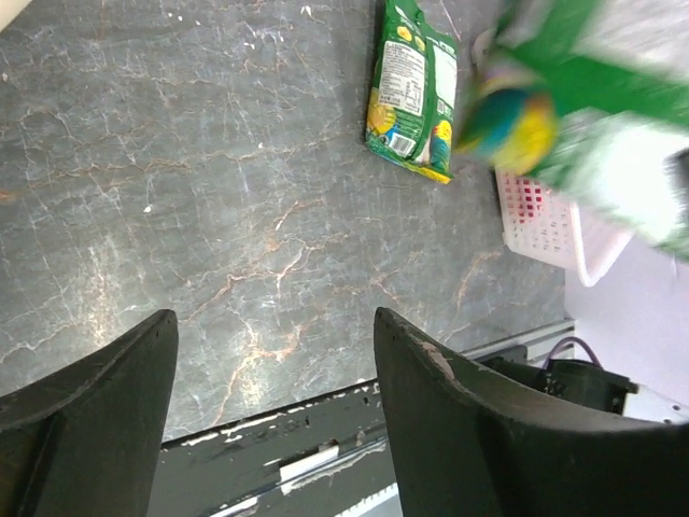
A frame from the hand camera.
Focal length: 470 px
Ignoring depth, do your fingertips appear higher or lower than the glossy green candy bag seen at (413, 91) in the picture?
lower
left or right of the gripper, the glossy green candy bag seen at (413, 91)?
right
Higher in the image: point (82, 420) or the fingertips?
the fingertips
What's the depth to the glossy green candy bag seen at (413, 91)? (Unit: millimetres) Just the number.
432
